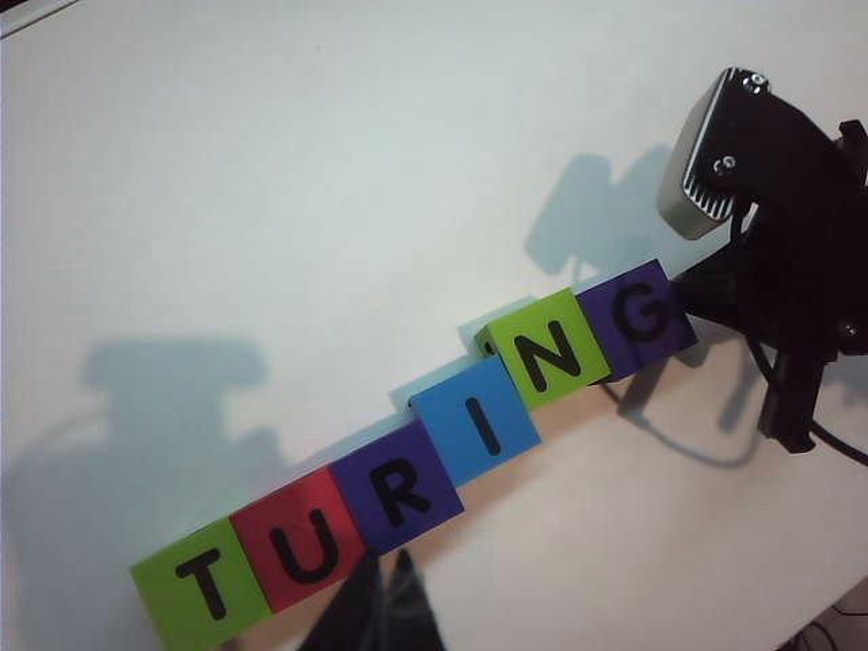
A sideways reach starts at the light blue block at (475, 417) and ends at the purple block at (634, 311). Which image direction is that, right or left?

right

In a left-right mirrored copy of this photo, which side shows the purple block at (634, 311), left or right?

left

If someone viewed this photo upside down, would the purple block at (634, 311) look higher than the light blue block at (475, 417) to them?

no

